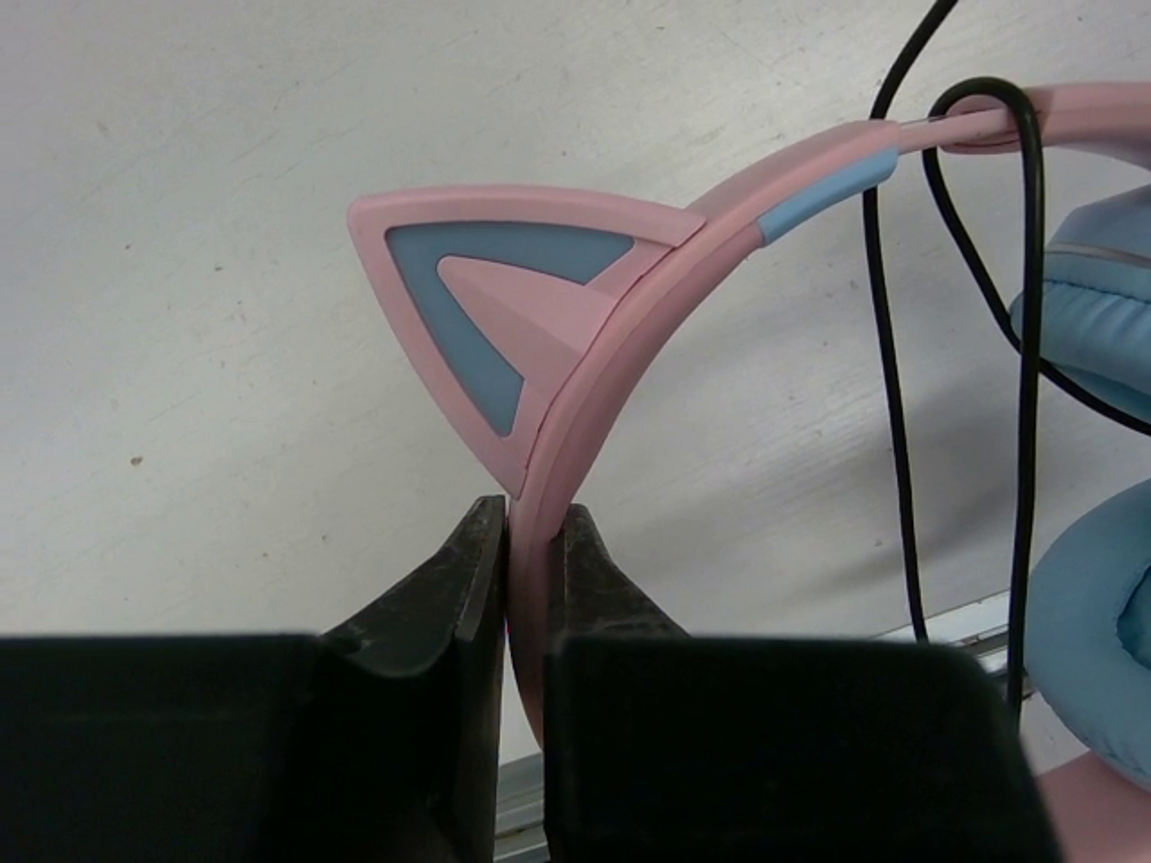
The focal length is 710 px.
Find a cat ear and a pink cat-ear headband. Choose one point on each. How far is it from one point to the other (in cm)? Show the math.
Cat ear: at (497, 279), depth ≈ 10.7 cm
Pink cat-ear headband: at (533, 297), depth ≈ 10.8 cm
Offset across the image ≈ 0.6 cm
Depth offset = 10.8 - 10.7 = 0.1 cm
Total distance = sqrt(offset across the image^2 + depth offset^2) = sqrt(0.6^2 + 0.1^2) = 0.6 cm
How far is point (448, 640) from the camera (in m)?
0.075
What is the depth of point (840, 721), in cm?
3.0
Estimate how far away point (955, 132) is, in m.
0.107
